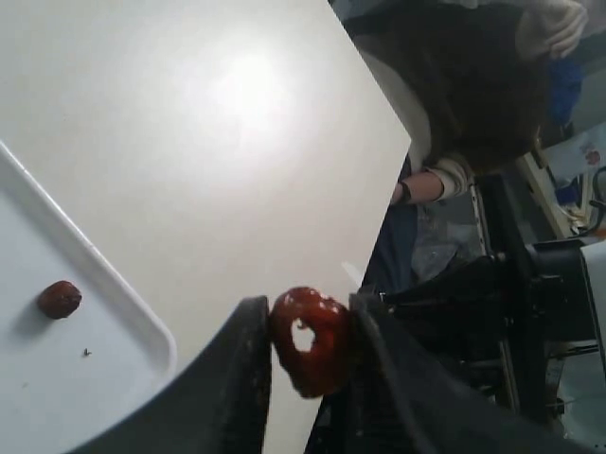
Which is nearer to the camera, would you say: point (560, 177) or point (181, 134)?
Point (181, 134)
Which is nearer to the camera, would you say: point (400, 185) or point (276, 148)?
Point (276, 148)
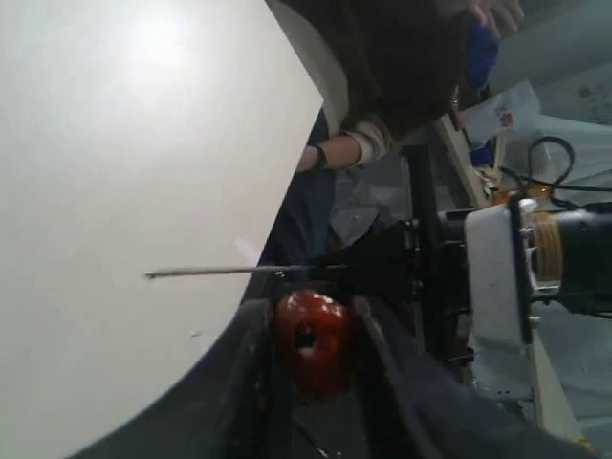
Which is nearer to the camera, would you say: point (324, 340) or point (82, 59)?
Point (324, 340)
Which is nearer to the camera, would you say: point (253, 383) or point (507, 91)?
Point (253, 383)
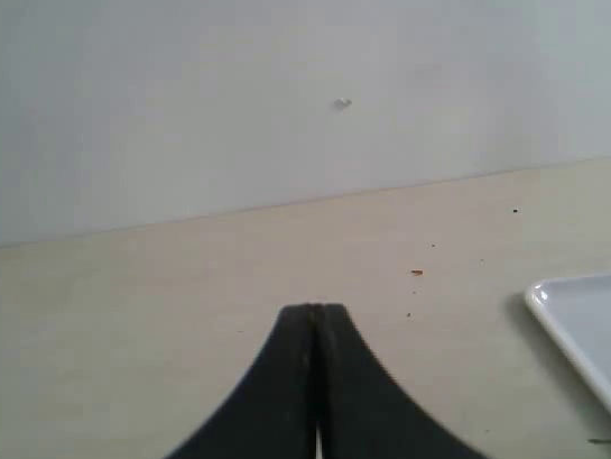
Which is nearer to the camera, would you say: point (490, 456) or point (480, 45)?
Point (490, 456)
